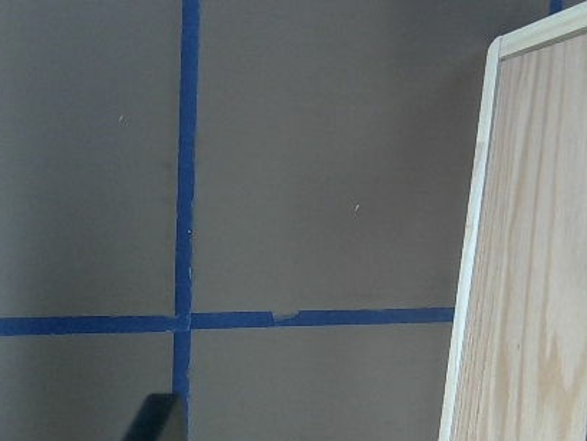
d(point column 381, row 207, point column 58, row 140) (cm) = 19.2
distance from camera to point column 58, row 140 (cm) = 37.6
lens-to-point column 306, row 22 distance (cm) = 40.4
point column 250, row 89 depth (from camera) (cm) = 39.8
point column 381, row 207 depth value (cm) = 42.2
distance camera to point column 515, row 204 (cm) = 38.2
